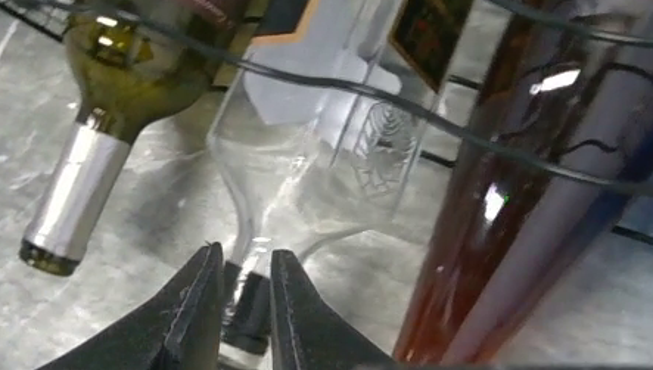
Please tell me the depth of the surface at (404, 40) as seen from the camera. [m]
0.235 m.
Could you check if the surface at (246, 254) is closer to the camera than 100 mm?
No.
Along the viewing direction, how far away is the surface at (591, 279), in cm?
27.7 cm.
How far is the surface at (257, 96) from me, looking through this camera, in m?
0.248 m.
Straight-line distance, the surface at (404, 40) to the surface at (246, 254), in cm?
9.9 cm.
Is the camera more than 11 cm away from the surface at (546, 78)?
Yes.
